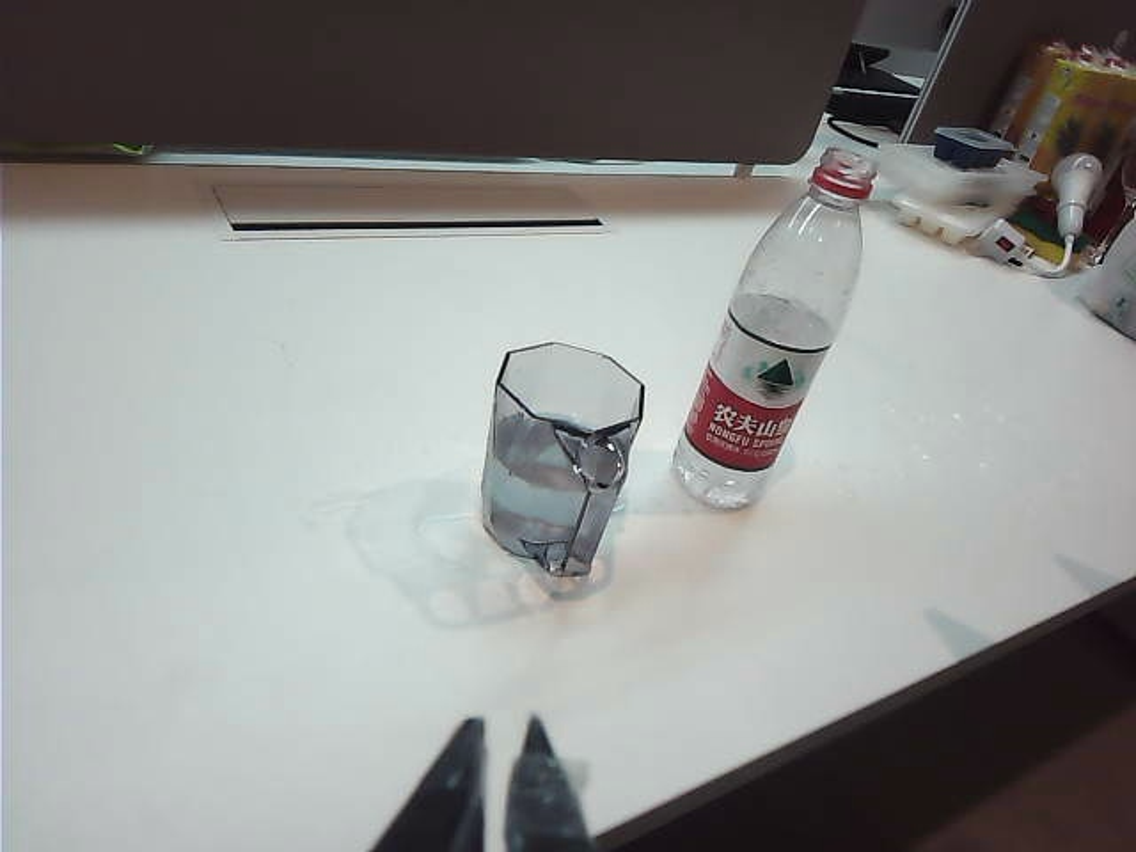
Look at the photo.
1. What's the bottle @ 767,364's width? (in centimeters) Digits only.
6.1
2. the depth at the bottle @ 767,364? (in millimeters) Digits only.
463
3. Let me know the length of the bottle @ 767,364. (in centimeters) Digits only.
22.2
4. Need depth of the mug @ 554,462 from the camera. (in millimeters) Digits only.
404
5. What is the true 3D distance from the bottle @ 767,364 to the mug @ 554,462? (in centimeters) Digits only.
14.5
